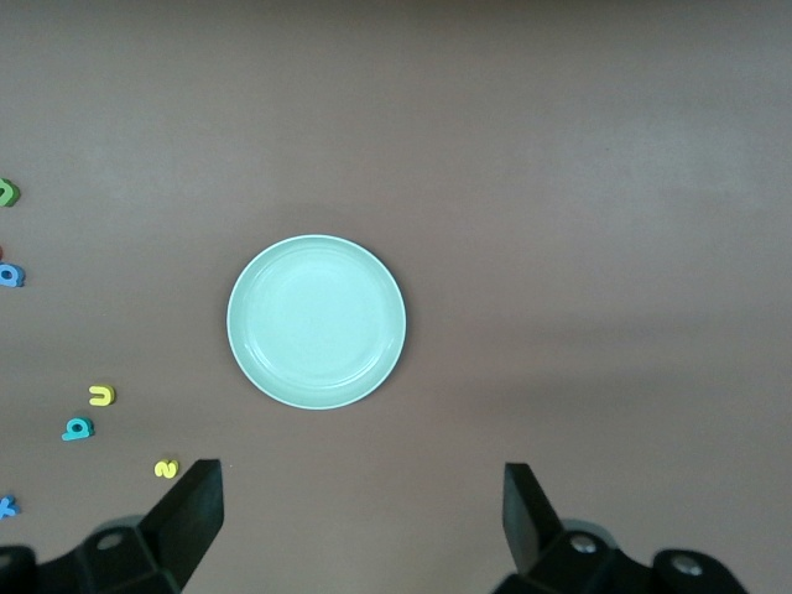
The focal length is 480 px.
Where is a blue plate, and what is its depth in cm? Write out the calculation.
Position in the image: (317, 318)
Edges: (227, 322), (405, 322)
Size in the image = 405 − 227 = 178 px
True size ≈ 19.8 cm
Depth = focal length × true size / size in the image = 480 × 19.8 / 178 = 53.4 cm
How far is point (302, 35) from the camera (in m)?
0.515
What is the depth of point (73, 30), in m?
0.504
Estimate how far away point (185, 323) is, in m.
0.553
